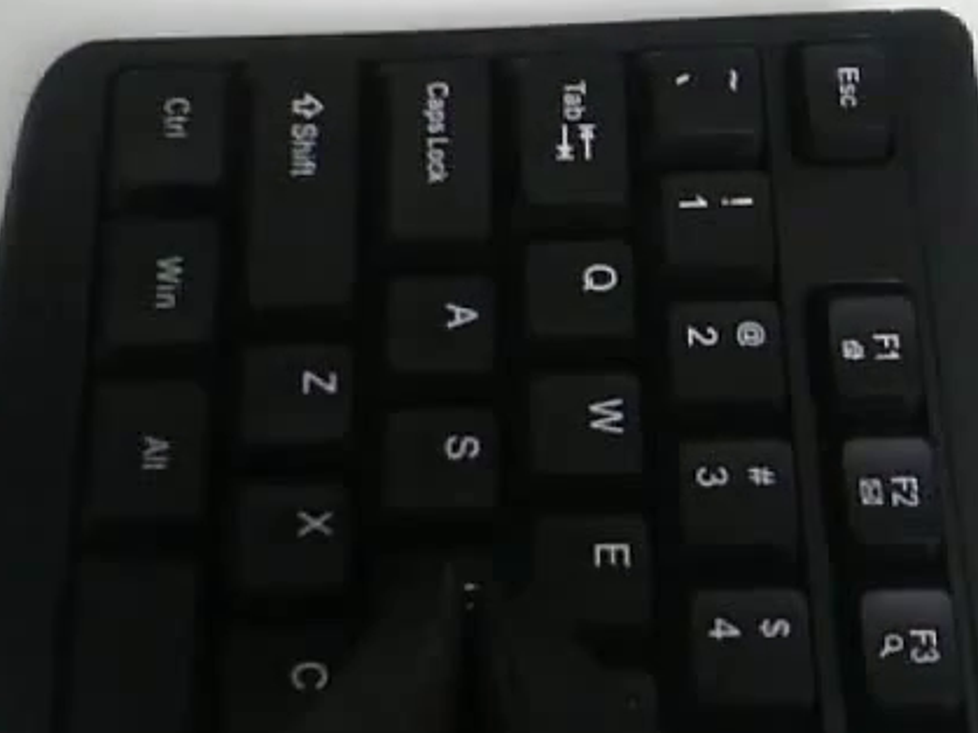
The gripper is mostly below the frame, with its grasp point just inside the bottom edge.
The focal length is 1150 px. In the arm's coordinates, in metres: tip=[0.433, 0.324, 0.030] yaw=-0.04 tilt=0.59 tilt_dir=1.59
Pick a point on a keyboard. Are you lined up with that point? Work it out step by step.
Keyboard: pixel (619, 316)
Spot straight below the gripper: (469, 699)
Error right in the picture ~ 0.019 m
Error up in the picture ~ 0.050 m
Picture right, in the arm's axes = (cos(yaw), sin(yaw)) = (cos(-0.04), sin(-0.04)) = (0.999, -0.040)
Picture up, in the arm's axes = (-sin(yaw), cos(yaw)) = (0.040, 0.999)
Move = error right * picture right + error up * picture up = 0.019 * (0.999, -0.040) + 0.050 * (0.040, 0.999) = (0.021, 0.049) m
Target = tip + move = (0.433, 0.324) + (0.021, 0.049) = (0.454, 0.373) m
Distance to move = sqrt(0.021**2 + 0.049**2) = 0.053 m
Lined up (within 0.02 m)? 0.053 >= 0.02, so no
